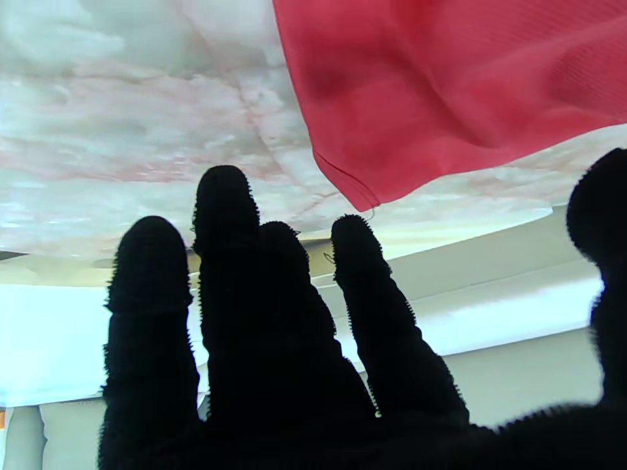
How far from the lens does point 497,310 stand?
0.448m

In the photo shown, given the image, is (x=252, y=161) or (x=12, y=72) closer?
(x=12, y=72)

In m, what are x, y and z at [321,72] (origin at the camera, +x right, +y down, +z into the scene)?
(0.003, -0.070, 0.152)

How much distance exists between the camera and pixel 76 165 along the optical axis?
0.230m

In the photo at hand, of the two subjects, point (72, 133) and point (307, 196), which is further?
point (307, 196)

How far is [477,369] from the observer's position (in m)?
0.448

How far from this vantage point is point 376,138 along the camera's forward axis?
0.192 m

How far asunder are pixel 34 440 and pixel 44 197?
395 mm

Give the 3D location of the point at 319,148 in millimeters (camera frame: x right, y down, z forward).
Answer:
(4, -46, 192)

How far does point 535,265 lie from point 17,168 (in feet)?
1.746

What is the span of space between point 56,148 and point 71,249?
291 millimetres

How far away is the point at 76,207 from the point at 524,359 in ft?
1.693

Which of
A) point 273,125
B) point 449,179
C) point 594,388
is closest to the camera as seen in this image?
point 273,125

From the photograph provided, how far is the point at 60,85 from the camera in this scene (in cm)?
15.7

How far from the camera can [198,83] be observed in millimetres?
161

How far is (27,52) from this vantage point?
0.137m

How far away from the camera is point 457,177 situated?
298mm

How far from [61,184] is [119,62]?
0.498ft

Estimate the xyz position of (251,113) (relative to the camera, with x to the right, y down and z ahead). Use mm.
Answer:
(-32, -64, 187)

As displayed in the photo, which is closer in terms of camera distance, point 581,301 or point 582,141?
point 582,141

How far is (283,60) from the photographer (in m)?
0.151

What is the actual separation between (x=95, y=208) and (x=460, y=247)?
0.426 metres

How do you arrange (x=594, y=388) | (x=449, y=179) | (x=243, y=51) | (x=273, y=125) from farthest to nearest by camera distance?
(x=594, y=388) > (x=449, y=179) > (x=273, y=125) > (x=243, y=51)
